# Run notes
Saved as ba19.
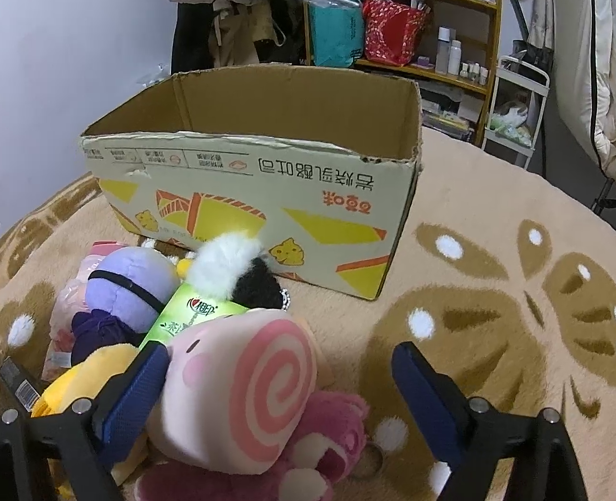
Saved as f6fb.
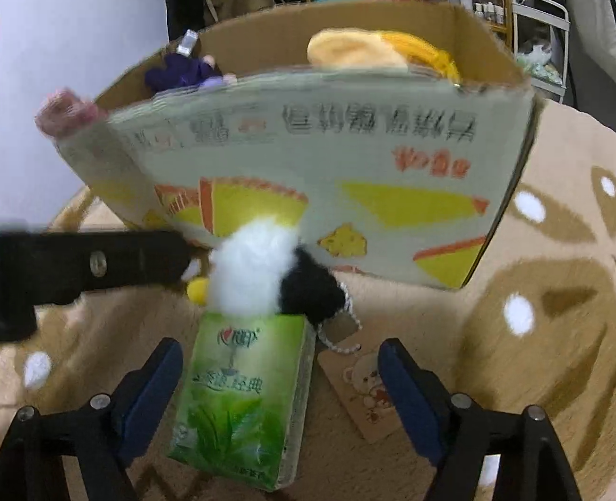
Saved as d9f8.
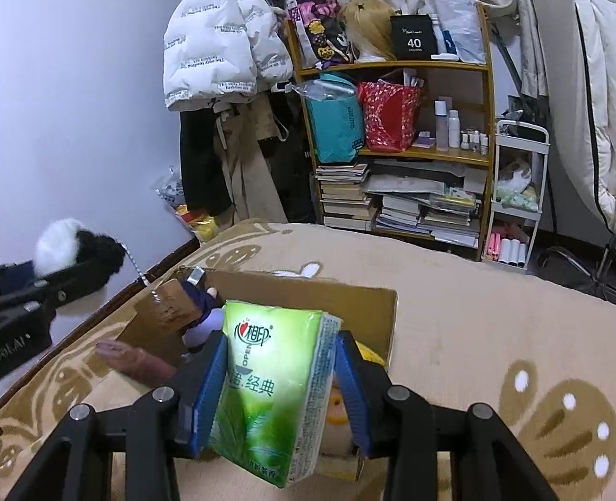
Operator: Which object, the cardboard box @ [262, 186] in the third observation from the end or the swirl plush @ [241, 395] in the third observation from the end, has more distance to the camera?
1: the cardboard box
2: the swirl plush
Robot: 1: the cardboard box
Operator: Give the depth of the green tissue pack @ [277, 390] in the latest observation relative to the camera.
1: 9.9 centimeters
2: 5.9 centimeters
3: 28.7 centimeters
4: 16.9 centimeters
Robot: 1: 9.9 centimeters
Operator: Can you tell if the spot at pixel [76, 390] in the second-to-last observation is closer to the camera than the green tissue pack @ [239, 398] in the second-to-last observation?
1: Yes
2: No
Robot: 2: No
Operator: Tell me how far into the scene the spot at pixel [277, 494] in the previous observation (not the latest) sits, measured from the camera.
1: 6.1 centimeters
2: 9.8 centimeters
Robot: 2: 9.8 centimeters
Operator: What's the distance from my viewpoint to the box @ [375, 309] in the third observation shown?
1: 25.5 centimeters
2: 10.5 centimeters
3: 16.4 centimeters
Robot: 1: 25.5 centimeters
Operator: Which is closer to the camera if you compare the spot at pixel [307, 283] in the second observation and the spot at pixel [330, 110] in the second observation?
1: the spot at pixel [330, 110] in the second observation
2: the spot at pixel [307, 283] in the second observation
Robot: 1: the spot at pixel [330, 110] in the second observation
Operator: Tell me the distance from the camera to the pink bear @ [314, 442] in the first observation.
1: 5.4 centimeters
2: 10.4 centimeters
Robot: 2: 10.4 centimeters
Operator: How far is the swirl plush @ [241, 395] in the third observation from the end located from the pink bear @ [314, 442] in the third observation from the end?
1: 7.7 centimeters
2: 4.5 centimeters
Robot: 2: 4.5 centimeters
